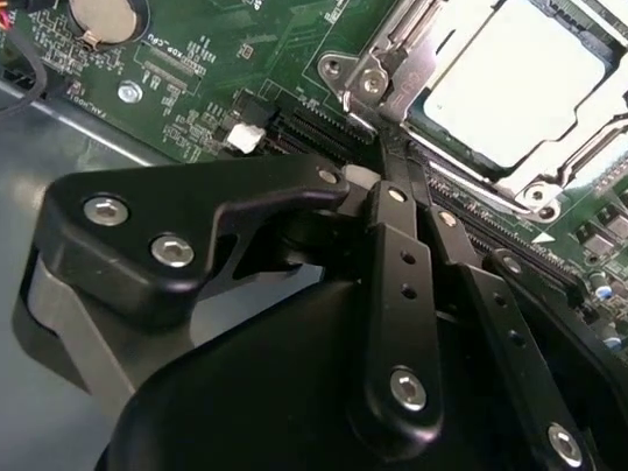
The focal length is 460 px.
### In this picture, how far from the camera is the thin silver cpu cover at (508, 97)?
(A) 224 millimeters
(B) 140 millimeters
(B) 140 millimeters

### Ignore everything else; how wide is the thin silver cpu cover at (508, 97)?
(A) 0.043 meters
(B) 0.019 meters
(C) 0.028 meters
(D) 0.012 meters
(A) 0.043 meters

